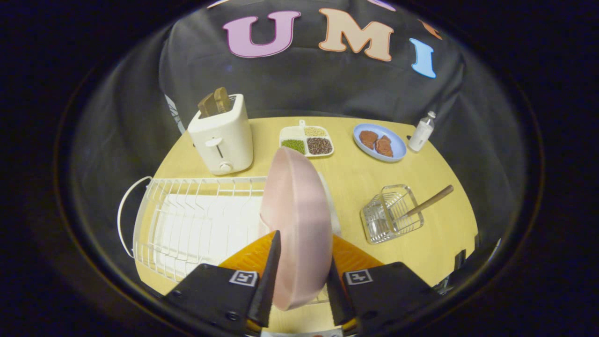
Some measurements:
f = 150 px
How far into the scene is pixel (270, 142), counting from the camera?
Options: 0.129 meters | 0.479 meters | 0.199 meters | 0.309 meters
0.479 meters
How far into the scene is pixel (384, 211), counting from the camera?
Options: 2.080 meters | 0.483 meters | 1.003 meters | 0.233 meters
0.233 meters
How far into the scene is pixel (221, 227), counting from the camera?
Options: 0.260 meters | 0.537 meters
0.260 meters
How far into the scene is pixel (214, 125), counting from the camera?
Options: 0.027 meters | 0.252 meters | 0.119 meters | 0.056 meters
0.252 meters
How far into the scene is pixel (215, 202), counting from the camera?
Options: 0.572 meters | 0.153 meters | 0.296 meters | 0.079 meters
0.296 meters
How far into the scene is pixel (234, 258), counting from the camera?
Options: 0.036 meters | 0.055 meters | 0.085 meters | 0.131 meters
0.085 meters
